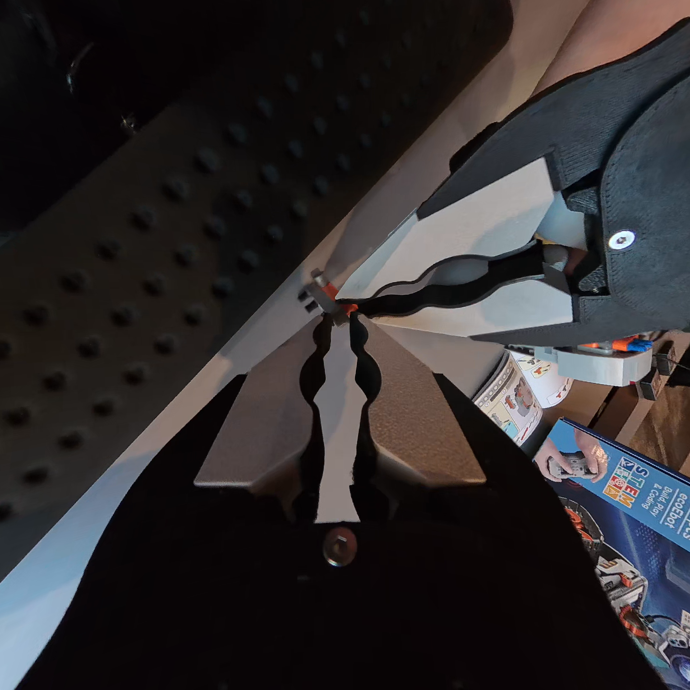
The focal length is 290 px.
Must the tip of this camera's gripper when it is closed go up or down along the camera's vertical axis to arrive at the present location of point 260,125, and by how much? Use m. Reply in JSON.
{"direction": "up", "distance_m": 0.107}

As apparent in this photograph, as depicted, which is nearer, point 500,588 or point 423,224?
point 500,588

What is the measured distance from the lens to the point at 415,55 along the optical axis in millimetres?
190

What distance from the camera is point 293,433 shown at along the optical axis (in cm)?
7.6

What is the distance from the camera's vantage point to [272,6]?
0.15 m

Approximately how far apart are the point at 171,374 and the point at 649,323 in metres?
0.22

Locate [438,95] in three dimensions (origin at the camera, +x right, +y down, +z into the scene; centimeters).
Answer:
(6.6, -17.6, 20.5)

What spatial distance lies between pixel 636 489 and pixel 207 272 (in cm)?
46.0

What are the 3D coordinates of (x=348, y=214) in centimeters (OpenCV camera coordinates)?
(0.2, -9.6, 21.2)

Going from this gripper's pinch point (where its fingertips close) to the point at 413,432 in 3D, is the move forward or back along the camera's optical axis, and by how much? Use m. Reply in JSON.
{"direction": "back", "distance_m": 0.077}

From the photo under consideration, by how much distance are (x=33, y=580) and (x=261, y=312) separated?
20.6cm

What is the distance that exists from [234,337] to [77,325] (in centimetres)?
7.8

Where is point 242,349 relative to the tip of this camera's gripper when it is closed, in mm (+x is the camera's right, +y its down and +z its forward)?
(-69, 16, 45)

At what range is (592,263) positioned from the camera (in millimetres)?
103

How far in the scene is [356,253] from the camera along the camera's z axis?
0.728 feet

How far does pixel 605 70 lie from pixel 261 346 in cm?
19.3

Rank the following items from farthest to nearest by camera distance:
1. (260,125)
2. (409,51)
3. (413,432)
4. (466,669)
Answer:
(409,51) > (260,125) > (413,432) > (466,669)

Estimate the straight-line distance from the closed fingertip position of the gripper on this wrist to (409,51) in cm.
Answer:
18.5

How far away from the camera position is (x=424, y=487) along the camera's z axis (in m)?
0.06

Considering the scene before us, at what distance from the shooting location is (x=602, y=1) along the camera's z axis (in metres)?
0.10

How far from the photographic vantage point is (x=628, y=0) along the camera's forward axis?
0.09 metres

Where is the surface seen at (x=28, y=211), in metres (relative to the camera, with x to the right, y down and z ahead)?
(-0.165, -0.069, 0.151)

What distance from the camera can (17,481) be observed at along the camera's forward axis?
0.14 m

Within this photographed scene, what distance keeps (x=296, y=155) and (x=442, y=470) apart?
0.18 meters

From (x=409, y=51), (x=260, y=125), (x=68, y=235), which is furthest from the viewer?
(x=409, y=51)

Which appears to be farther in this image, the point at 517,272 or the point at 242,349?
the point at 242,349

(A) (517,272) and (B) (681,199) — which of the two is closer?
(B) (681,199)
